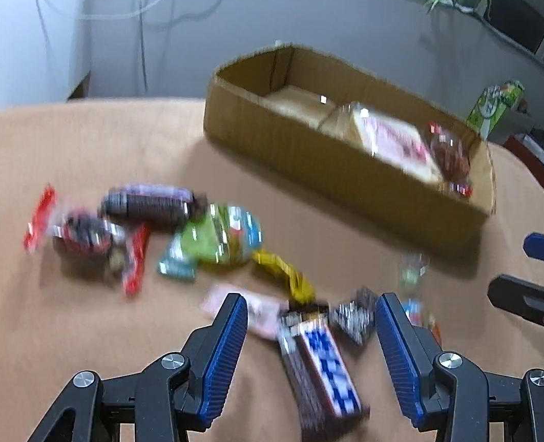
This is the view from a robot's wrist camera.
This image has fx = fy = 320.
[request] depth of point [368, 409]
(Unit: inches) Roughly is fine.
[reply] approximately 6 inches
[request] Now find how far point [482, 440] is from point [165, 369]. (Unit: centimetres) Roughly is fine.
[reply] approximately 8 centimetres
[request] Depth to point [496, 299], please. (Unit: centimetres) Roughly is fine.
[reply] approximately 13 centimetres
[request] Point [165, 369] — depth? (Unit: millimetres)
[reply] approximately 75 millimetres
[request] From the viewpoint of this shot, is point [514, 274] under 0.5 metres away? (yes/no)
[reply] yes
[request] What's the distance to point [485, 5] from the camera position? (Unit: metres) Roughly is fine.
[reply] approximately 0.54 metres
